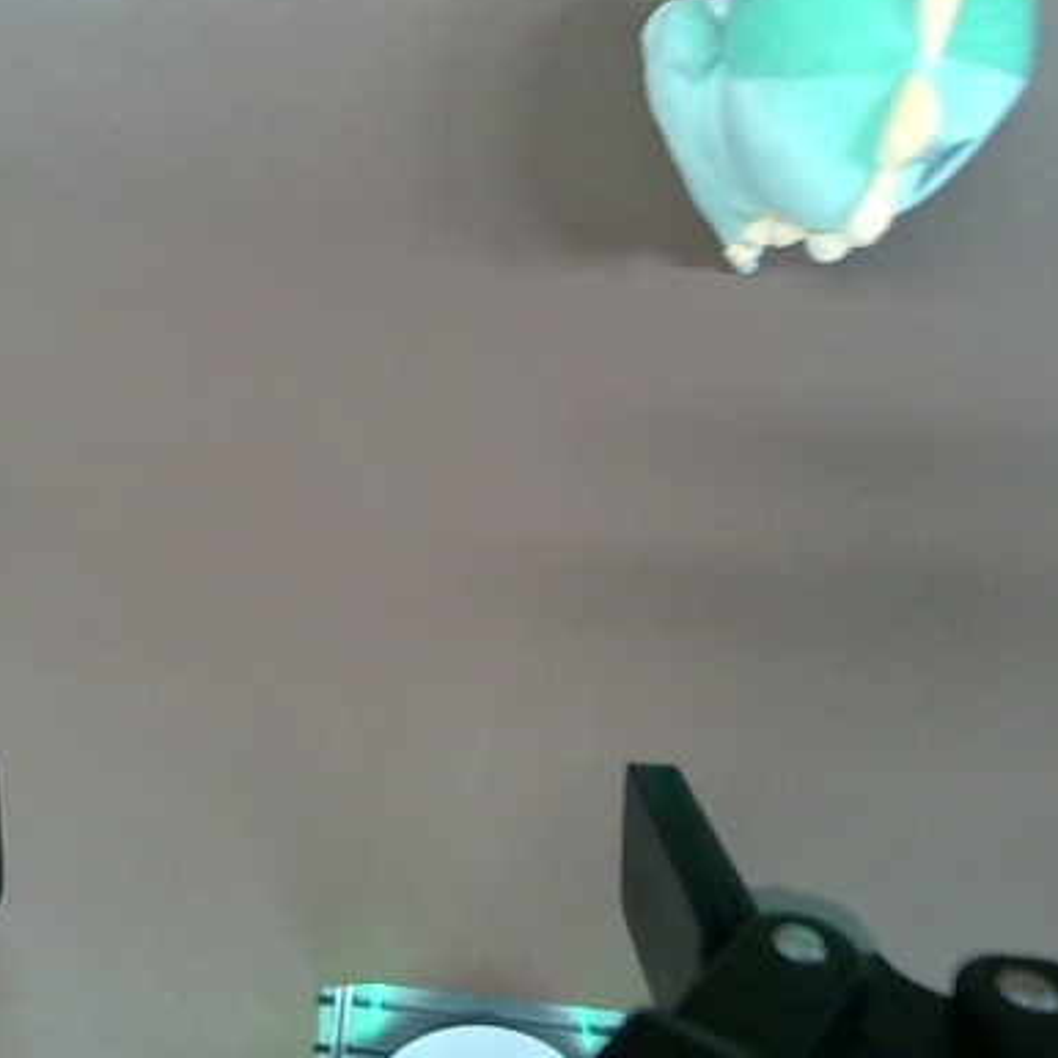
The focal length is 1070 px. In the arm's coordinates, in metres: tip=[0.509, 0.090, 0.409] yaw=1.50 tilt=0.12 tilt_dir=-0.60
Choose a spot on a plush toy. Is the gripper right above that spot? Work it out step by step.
Plush toy: at (820, 89)
Going straight down, the gripper lands at: (411, 342)
Gap right in the image ≈ 0.149 m
Gap up in the image ≈ 0.117 m
Image right, in the arm's axes = (cos(yaw), sin(yaw)) = (cos(1.50), sin(1.50)) = (0.071, 0.997)
Image up, in the arm's axes = (-sin(yaw), cos(yaw)) = (-0.997, 0.071)
Move = gap right · image right + gap up · image up = 0.149 · (0.071, 0.997) + 0.117 · (-0.997, 0.071) = (-0.106, 0.157) m
New position = tip + move = (0.509, 0.090) + (-0.106, 0.157) = (0.403, 0.247) m
Length of the move = √((-0.106)² + 0.157²) = 0.189 m
Lined up (within 0.02 m)? 0.189 ≥ 0.02, so no
